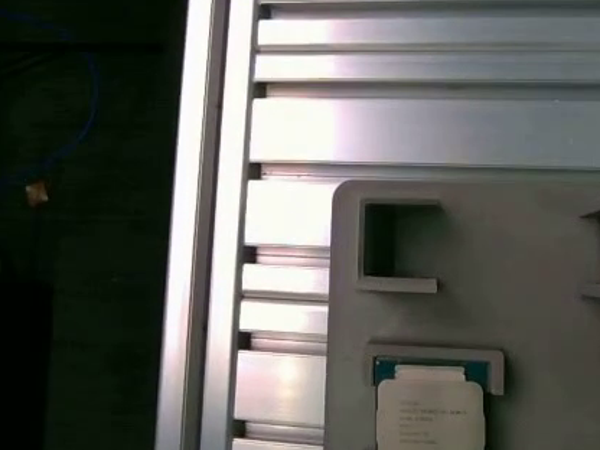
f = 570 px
camera proximity the cpu at pixel (x=429, y=426) vs the spot at pixel (x=121, y=281): the cpu at pixel (x=429, y=426)
camera proximity the spot at pixel (x=483, y=374) vs the spot at pixel (x=80, y=134): the spot at pixel (x=483, y=374)
distance camera to the spot at pixel (x=594, y=277): 0.239 meters
viewer distance to the pale grey fixture plate at pixel (x=570, y=322): 0.241 meters
depth reading for the spot at pixel (x=231, y=104): 0.266 meters
lens-to-spot at pixel (x=323, y=230) distance: 0.265 meters
spatial distance the pale grey fixture plate at pixel (x=570, y=322) to the spot at pixel (x=323, y=230): 0.116 meters
